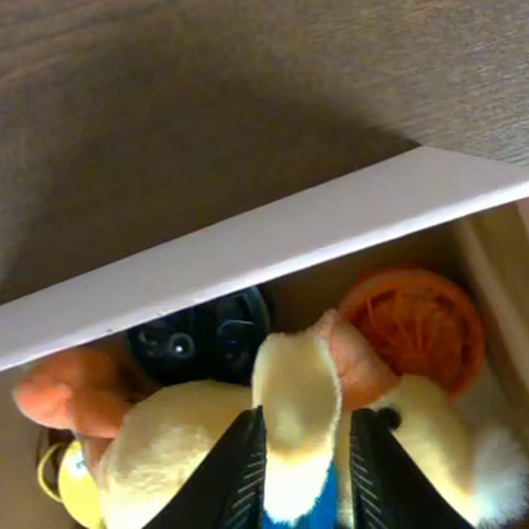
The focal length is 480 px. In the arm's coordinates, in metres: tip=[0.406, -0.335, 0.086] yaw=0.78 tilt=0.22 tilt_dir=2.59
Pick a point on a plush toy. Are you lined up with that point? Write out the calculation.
Plush toy: pixel (296, 397)
Where the gripper would land: (310, 412)
Gap right in the image ≈ -0.003 m
Gap up in the image ≈ 0.001 m
Image right, in the arm's axes = (cos(yaw), sin(yaw)) = (cos(0.78), sin(0.78)) = (0.711, 0.703)
Image up, in the arm's axes = (-sin(yaw), cos(yaw)) = (-0.703, 0.711)
Move = gap right × image right + gap up × image up = -0.003 × (0.711, 0.703) + 0.001 × (-0.703, 0.711) = (-0.003, -0.001) m
Target = tip + move = (0.406, -0.335) + (-0.003, -0.001) = (0.403, -0.336) m
Distance to move = √((-0.003)² + (-0.001)²) = 0.003 m
Lined up (within 0.02 m)? 0.003 < 0.02, so yes
